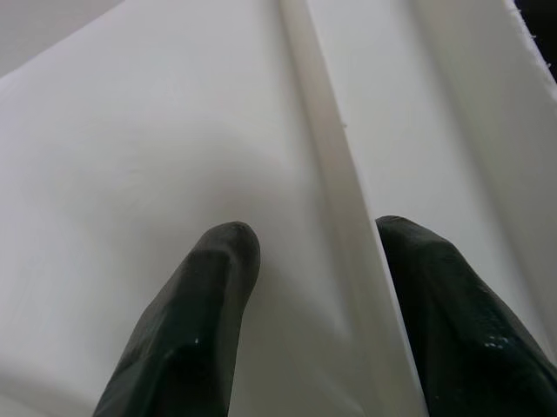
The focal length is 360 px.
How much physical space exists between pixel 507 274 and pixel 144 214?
0.114 meters

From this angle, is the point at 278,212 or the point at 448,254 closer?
the point at 448,254

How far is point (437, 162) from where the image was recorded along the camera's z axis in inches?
4.35

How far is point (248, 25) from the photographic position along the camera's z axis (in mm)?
130

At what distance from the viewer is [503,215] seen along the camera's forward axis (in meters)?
0.103

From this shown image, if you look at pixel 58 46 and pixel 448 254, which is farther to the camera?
pixel 58 46

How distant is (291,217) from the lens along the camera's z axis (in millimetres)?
110

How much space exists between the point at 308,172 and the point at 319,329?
4.8 cm

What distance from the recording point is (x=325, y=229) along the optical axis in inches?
4.20

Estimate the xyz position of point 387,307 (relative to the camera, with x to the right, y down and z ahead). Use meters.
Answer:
(0.025, 0.023, 0.084)

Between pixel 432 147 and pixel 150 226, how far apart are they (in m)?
0.095

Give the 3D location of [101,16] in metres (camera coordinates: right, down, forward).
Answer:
(-0.073, -0.079, 0.142)

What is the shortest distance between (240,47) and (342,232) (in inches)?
3.07

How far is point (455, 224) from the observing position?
0.104 meters

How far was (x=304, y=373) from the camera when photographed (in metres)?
0.096

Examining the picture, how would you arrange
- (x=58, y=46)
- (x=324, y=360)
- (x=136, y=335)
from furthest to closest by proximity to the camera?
(x=58, y=46), (x=324, y=360), (x=136, y=335)

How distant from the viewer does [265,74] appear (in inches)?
4.94

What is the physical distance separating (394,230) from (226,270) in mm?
39

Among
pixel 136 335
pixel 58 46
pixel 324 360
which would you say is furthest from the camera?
pixel 58 46

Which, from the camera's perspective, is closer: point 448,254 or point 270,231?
point 448,254

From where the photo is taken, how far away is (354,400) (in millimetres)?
92

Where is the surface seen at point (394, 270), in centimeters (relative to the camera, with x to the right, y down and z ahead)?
(2.5, 1.4, 7.8)

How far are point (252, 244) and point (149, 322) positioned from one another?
3.2 cm
